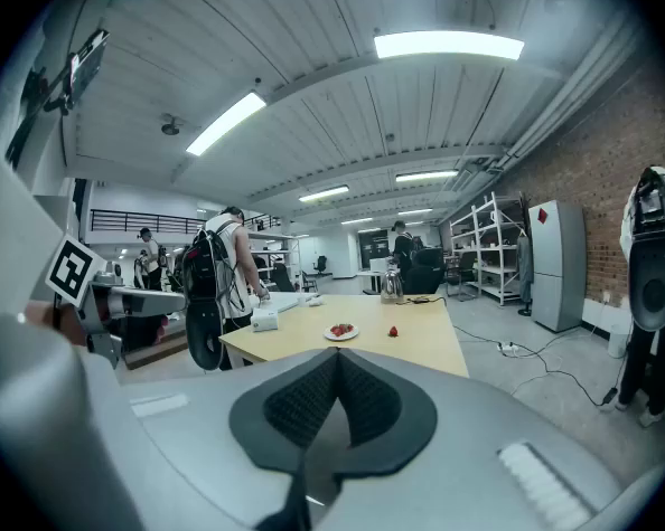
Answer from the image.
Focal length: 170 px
Estimate depth: pixel (386, 199). The distance between the lens and pixel (386, 199) is 174.4 inches.
From this vantage point, how far off is pixel (249, 274)? The depth of pixel (249, 274) is 46.5 inches.
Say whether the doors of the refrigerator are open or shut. shut
Given the strawberry @ (393, 332) and pixel (226, 278), return the one closer to the camera. Comparing how far the strawberry @ (393, 332) and pixel (226, 278) are from the camera, the nearer is the strawberry @ (393, 332).
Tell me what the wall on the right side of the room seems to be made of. The wall on the right seems to be made of brick.
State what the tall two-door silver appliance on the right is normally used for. keeping food cold
